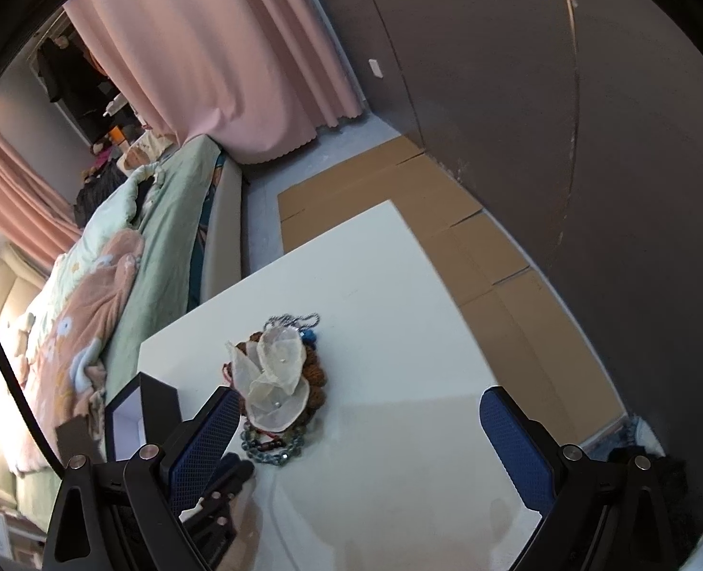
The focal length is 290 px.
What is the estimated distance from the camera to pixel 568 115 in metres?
0.320

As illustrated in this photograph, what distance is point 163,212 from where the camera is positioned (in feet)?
2.334

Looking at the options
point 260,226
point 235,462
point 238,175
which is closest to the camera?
point 235,462

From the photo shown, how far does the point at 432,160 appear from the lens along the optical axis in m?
1.080

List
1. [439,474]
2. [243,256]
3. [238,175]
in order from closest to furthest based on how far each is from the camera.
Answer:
[439,474]
[243,256]
[238,175]

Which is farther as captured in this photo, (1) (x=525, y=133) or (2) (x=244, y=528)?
(1) (x=525, y=133)

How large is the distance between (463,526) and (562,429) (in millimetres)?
503

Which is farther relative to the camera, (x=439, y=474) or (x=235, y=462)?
(x=235, y=462)

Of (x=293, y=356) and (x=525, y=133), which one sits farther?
(x=525, y=133)

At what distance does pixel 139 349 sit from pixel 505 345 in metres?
0.753

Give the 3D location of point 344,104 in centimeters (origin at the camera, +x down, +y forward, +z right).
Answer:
(-101.0, 141.7, -4.3)

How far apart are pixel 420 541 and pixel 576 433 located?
0.533m

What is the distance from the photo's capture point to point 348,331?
0.849 feet

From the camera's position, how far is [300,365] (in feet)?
0.704

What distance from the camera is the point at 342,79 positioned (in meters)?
1.290

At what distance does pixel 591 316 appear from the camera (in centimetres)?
48.8

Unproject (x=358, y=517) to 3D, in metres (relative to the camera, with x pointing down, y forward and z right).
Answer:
(0.168, 0.166, 0.004)

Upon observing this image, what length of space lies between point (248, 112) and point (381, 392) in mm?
1527

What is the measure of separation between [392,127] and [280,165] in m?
0.664

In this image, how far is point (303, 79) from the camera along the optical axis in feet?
4.076

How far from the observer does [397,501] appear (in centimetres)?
16.5

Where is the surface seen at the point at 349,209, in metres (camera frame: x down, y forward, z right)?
(-0.288, 1.092, -0.007)

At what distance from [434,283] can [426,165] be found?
3.219 feet
